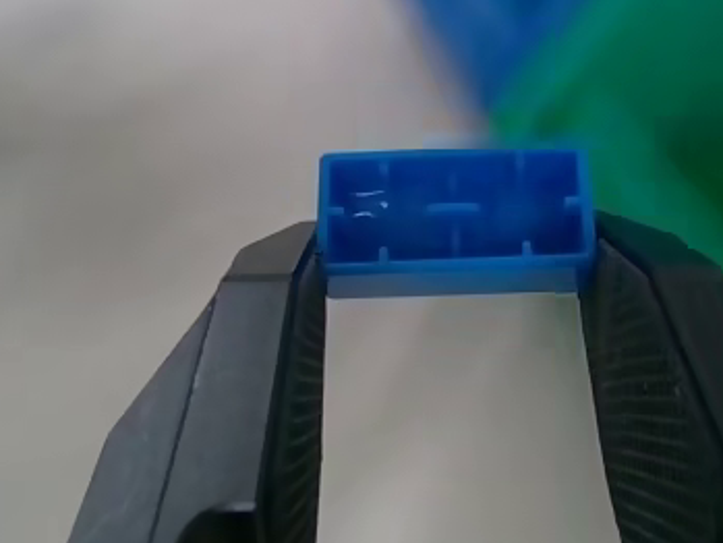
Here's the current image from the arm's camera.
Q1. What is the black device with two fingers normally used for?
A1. Gripping and moving objects

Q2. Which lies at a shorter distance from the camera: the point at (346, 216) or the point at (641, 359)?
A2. From the camera's viewpoint, the closer of the point at (346, 216) and the point at (641, 359) is the point at (641, 359).

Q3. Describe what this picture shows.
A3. A black two-fingered gripper holds a hollow blue rectangular plastic piece above a pale surface, with blurry blue and green items in the upper right.

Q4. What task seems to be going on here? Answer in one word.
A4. Grasping

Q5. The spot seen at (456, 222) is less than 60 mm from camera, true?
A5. Nope

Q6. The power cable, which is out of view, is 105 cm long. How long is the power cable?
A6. The power cable is 105 cm long.

